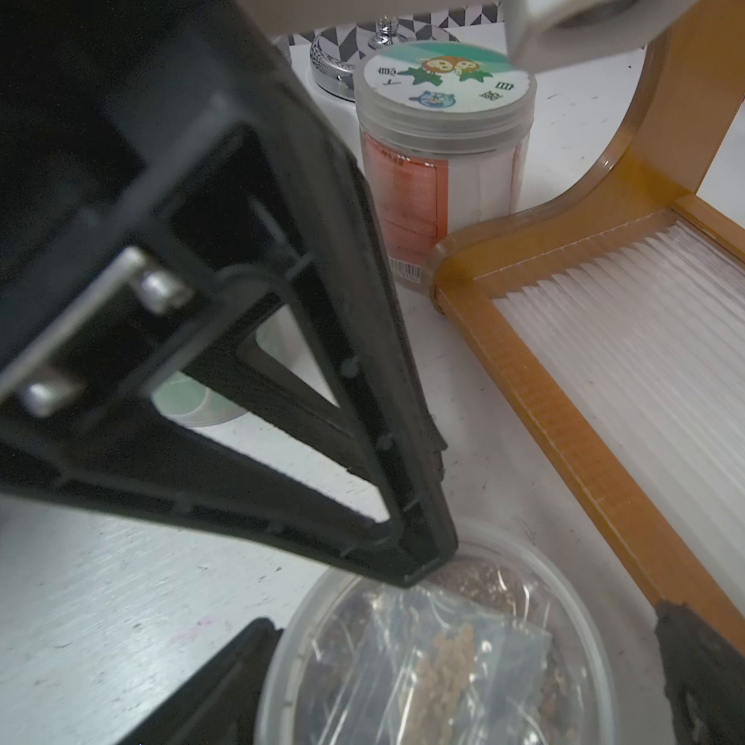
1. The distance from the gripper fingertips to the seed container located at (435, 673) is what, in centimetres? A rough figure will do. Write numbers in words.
one centimetre
